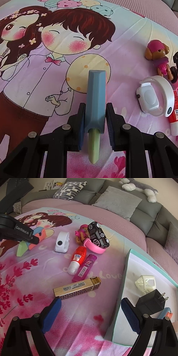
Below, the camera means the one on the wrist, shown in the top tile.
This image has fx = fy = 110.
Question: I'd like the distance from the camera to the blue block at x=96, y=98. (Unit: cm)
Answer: 10.1

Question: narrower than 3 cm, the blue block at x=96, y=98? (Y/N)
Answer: Y

